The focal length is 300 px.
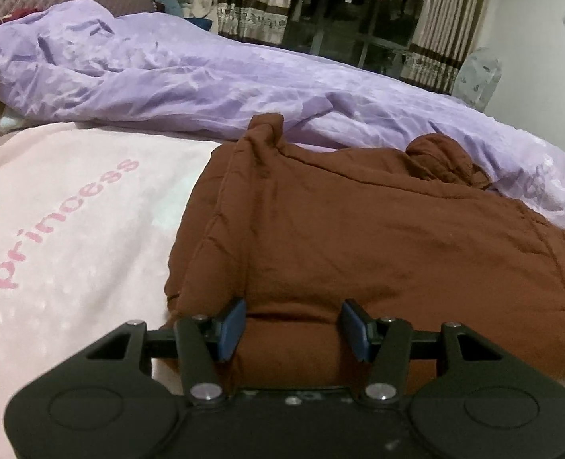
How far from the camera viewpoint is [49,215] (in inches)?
8.11

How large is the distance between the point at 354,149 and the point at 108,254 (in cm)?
29.0

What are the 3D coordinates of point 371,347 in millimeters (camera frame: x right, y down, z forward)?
(30, 41, 93)

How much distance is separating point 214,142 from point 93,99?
0.738 feet

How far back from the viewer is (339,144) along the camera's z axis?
16.16 inches

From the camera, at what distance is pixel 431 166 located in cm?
33.3

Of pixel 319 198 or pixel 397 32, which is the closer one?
pixel 319 198

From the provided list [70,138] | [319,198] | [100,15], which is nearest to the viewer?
[319,198]

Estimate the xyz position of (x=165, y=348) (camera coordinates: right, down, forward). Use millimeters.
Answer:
(-40, 40, 88)

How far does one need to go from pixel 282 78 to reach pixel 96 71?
0.381m

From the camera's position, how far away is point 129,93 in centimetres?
36.0

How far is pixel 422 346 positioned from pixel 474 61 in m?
2.700

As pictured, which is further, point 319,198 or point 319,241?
point 319,198

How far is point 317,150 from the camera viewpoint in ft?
1.339

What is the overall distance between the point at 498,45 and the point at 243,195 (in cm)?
283.0

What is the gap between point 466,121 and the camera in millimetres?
553

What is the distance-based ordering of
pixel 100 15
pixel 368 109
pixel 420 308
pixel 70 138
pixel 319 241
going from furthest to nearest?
pixel 100 15, pixel 368 109, pixel 70 138, pixel 319 241, pixel 420 308

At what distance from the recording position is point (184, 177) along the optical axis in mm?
291

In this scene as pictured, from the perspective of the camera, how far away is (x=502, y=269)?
0.556 ft

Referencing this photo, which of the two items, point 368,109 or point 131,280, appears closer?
point 131,280

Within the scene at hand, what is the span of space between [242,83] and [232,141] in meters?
0.120

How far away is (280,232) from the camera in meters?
0.177

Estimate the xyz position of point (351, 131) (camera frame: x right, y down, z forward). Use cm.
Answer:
(10.1, -14.5, 41.3)
